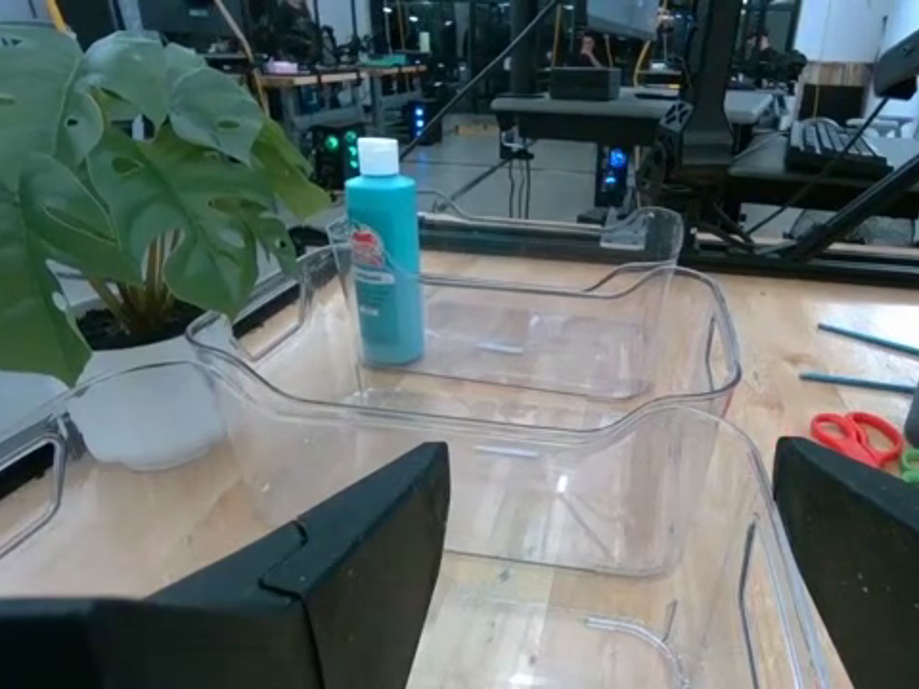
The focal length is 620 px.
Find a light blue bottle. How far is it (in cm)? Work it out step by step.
Location: (381, 194)
Edges: (376, 139), (393, 364)
Apparent size = √((393 - 376)² + (364 - 139)²) = 226 px
True size ≈ 16.5 cm
Depth = focal length · true size / apparent size = 620 · 16.5 / 226 = 45.3 cm
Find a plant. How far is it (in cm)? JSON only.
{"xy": [144, 209], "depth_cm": 25.4}
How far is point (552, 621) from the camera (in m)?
0.28
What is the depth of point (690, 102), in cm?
65.7
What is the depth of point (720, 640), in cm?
27.3
